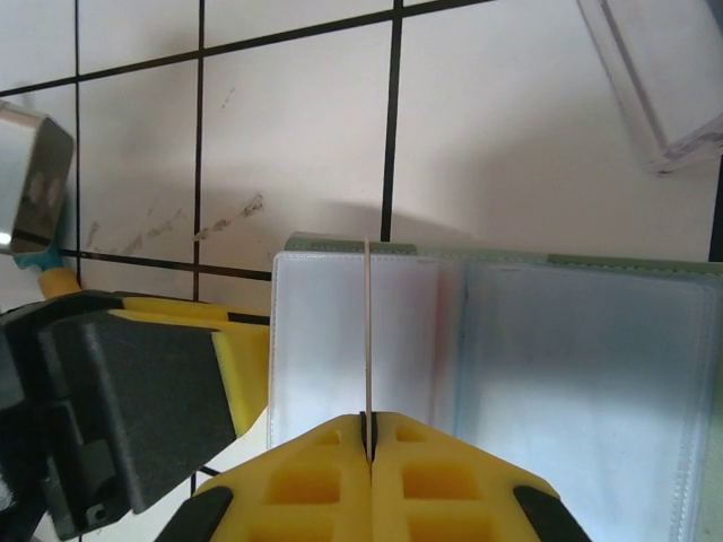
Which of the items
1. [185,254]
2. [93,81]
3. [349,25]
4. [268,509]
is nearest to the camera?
[268,509]

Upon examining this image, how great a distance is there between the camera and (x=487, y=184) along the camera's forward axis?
0.485 ft

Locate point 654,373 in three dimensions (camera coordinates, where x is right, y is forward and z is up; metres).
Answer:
(0.081, 0.123, -0.027)

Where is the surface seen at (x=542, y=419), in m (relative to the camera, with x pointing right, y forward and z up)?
(0.055, 0.135, -0.044)

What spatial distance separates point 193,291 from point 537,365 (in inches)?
6.26

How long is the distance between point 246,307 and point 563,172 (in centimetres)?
13.9

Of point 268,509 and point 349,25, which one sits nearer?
point 268,509

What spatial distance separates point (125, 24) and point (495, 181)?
211 mm

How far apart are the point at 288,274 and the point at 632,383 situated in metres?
0.109

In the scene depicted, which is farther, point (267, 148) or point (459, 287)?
point (267, 148)

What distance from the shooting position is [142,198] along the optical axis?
23.1 cm

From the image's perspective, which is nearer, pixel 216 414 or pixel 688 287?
pixel 688 287

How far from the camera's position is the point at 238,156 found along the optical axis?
0.650ft

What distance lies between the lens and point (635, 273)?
0.407 ft

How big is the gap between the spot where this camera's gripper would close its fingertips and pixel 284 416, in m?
0.073

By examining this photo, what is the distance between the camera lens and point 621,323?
125 millimetres

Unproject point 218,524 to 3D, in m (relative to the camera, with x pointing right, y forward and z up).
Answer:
(-0.018, 0.056, -0.032)

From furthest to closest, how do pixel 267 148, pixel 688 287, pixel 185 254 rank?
pixel 185 254
pixel 267 148
pixel 688 287

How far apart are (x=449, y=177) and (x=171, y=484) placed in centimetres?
13.3

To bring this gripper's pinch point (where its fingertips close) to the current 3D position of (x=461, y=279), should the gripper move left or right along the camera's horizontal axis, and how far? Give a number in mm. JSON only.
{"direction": "right", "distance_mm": 30}

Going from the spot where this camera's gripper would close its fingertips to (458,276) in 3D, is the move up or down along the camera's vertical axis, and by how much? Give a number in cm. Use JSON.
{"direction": "up", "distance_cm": 3.4}

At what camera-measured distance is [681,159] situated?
0.122 metres

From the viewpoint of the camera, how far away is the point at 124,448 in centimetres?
12.7

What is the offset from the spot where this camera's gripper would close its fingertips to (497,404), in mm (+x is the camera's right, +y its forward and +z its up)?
(41, 48, -7)

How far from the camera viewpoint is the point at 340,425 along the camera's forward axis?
0.275 ft

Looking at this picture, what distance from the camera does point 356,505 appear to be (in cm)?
6.0

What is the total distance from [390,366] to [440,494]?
0.083m
